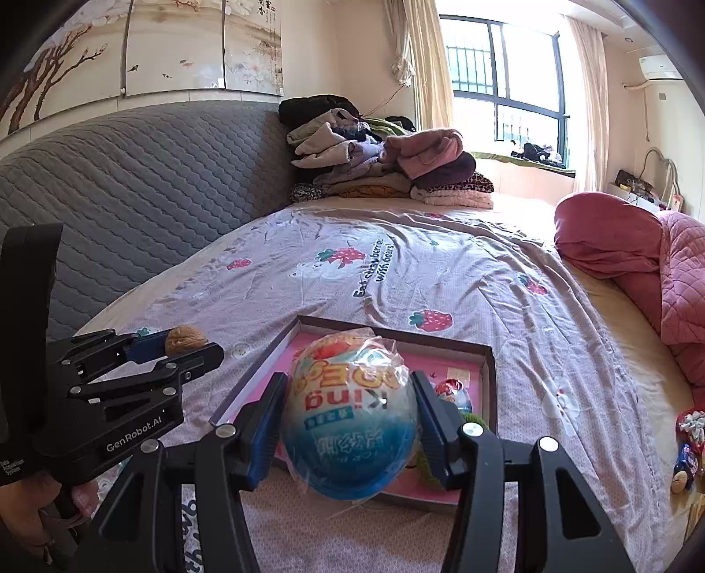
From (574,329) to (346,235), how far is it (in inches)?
23.99

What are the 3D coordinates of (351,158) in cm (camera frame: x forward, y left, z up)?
(112.1, -0.7, 69.7)

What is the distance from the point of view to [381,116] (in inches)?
82.83

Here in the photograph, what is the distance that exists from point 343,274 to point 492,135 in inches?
120.82

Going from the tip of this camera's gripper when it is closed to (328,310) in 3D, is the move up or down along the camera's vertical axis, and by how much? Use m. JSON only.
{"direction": "up", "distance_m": 0.033}

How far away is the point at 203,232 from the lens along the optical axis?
0.83 metres

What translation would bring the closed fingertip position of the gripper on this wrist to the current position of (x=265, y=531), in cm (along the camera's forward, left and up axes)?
(5.0, 8.0, -17.2)

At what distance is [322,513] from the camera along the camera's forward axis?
0.20m

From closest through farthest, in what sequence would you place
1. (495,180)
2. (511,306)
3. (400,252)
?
(511,306) → (400,252) → (495,180)

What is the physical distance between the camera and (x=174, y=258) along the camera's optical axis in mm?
728

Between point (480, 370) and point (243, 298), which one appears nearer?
point (480, 370)

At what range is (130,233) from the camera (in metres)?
0.57

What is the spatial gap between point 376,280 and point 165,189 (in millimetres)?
730

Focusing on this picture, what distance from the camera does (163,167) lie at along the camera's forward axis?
0.63 metres

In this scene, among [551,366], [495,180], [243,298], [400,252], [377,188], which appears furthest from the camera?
[495,180]

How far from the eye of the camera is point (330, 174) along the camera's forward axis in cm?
119.9

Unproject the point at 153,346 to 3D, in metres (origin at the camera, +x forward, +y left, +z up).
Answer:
(0.155, 0.141, -0.027)

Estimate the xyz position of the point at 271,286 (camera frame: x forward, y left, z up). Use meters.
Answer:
(0.547, 0.163, 0.046)

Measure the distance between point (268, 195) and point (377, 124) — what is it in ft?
3.19

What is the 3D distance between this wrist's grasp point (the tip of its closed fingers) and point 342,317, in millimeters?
332

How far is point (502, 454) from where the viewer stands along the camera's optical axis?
0.06 m

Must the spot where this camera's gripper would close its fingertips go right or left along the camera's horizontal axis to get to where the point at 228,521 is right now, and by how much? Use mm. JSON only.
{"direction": "left", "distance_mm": 29}

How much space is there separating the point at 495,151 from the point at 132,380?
3101mm

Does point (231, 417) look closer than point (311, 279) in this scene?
Yes

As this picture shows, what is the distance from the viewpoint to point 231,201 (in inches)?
36.99

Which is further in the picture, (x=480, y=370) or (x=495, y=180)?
(x=495, y=180)

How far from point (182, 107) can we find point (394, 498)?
1.19m
